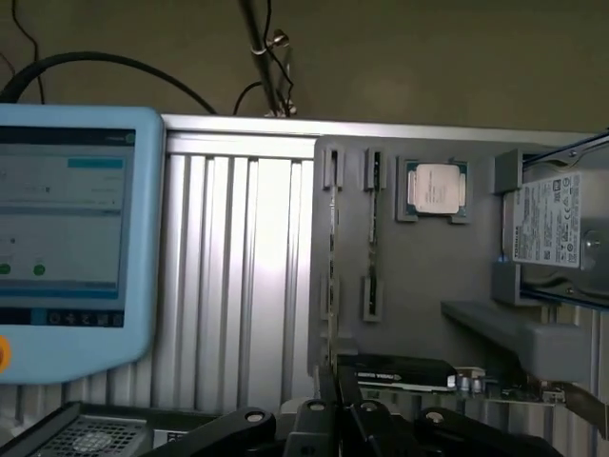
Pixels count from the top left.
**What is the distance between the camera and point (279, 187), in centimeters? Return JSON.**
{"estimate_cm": 34.4}

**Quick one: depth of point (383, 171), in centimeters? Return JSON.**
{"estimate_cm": 30.9}

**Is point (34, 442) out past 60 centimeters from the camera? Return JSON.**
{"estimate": false}

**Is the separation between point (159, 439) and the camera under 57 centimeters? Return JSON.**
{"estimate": true}

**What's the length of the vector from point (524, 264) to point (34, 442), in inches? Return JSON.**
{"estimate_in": 15.4}

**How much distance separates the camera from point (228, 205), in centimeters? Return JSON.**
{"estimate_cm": 34.4}

